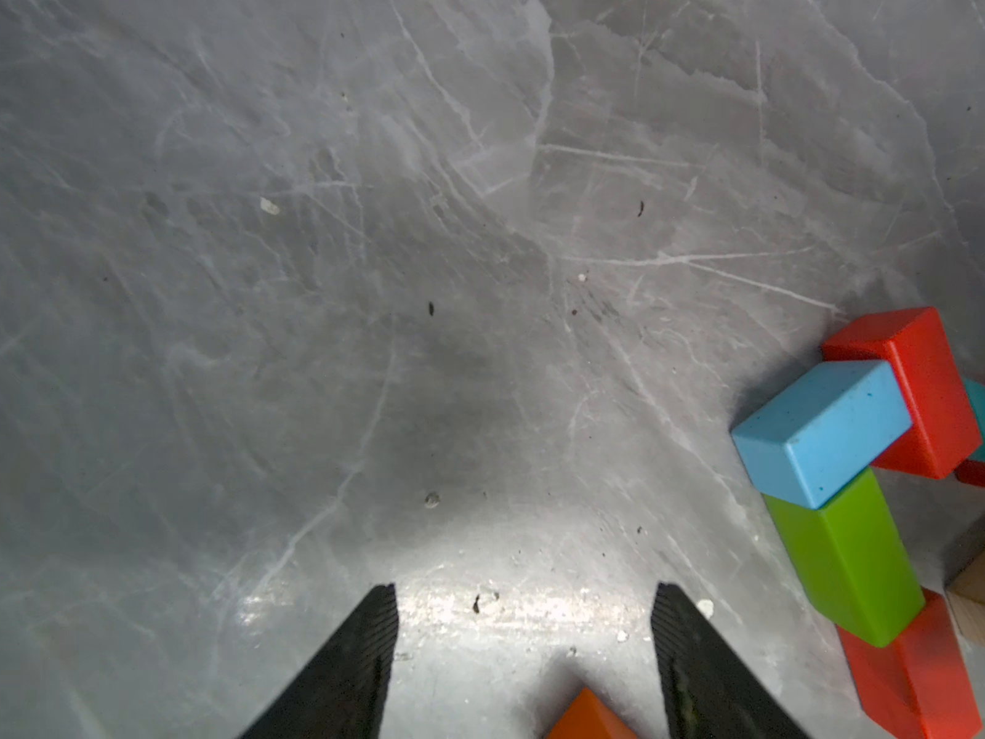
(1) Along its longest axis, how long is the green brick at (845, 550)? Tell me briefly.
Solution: Roughly 6.0 cm.
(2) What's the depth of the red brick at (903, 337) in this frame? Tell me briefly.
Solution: Maybe 16.1 cm.
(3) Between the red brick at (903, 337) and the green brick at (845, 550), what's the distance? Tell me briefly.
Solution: They're about 8.0 cm apart.
